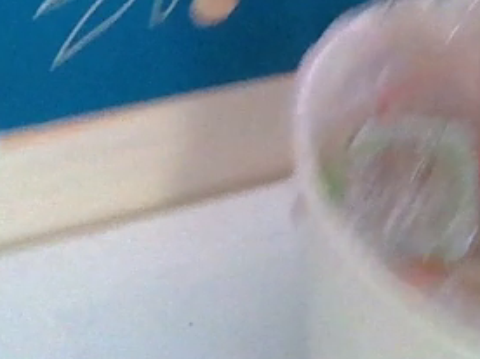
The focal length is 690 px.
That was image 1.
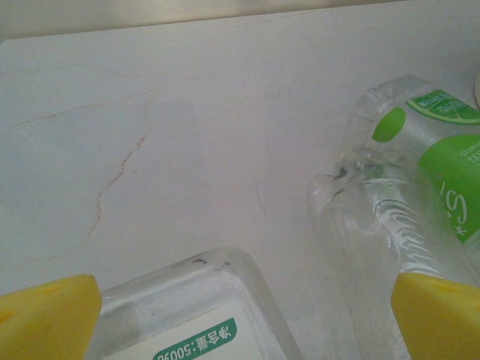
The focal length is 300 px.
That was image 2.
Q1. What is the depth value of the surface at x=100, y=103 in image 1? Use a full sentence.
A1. The camera is 22.2 inches from the surface at x=100, y=103 in image 1.

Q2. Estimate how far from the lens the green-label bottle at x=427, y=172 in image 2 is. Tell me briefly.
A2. Looks like 5.9 inches.

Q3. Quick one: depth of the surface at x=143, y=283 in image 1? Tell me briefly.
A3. About 24.0 inches from the camera.

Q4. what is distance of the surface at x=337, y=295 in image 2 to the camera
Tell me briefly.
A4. Maybe 6.1 inches.

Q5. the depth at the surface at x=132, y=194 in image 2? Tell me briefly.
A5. 8.2 inches from the camera.

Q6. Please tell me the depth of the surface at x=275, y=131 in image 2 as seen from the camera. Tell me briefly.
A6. It's about 9.5 inches away.

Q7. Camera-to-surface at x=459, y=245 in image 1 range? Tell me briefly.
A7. About 10.8 inches from the camera.

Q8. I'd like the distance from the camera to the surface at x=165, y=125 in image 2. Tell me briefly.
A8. Its depth is about 10.0 inches.

